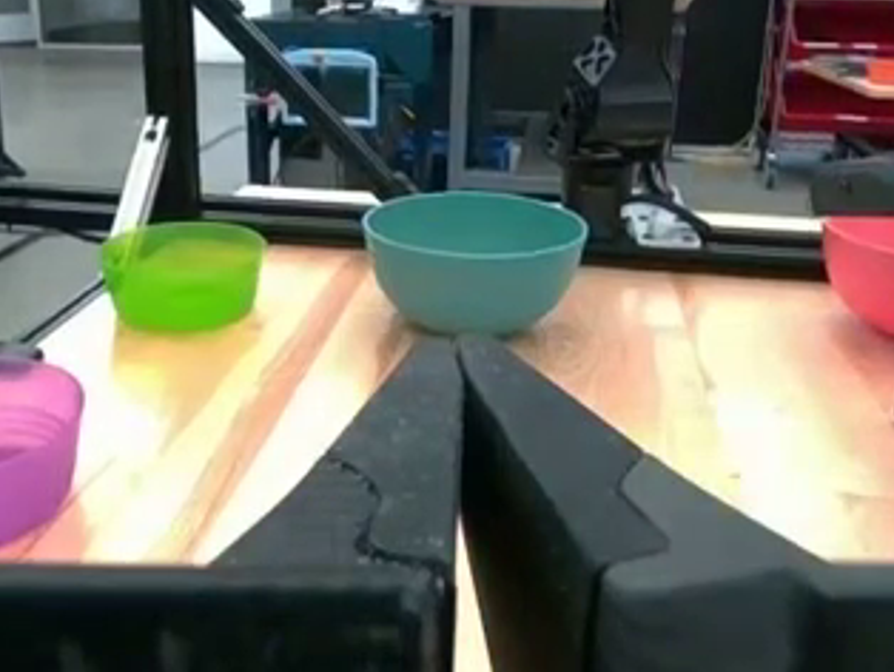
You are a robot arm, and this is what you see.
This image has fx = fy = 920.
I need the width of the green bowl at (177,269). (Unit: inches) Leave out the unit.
4.1

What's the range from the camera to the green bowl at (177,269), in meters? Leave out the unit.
0.661

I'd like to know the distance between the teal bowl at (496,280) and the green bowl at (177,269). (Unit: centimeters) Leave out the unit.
23.6

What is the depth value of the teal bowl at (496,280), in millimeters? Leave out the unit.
564

